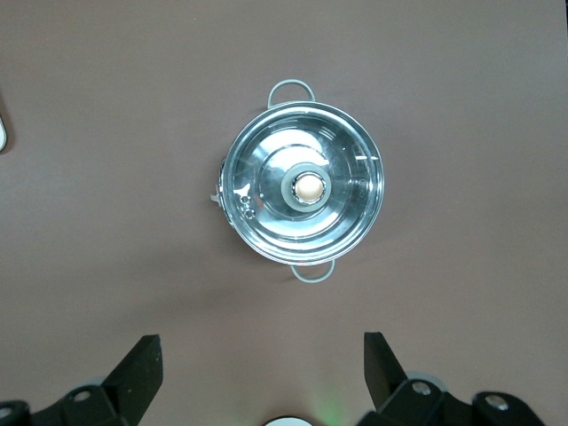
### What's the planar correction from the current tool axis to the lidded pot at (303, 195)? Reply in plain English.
Shift 37mm right and 50mm up.

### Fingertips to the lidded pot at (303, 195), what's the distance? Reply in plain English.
309mm.

